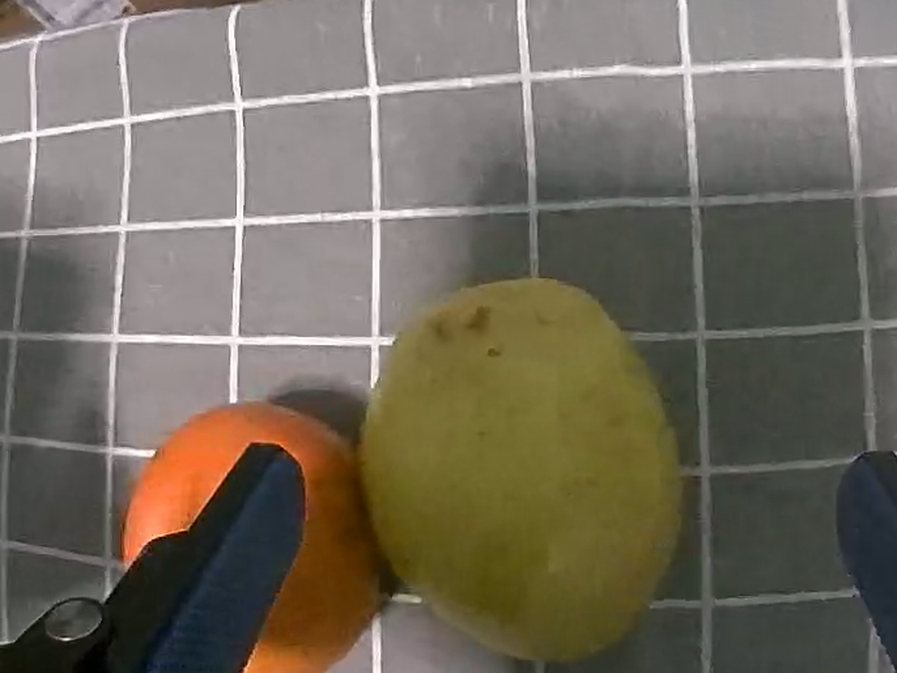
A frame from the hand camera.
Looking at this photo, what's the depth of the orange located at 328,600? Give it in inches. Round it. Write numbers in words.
Five inches.
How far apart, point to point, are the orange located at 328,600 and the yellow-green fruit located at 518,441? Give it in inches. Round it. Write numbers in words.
Two inches.
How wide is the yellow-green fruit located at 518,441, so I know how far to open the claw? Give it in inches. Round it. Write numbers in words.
Two inches.
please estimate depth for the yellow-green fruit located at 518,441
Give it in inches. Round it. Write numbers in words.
Five inches.
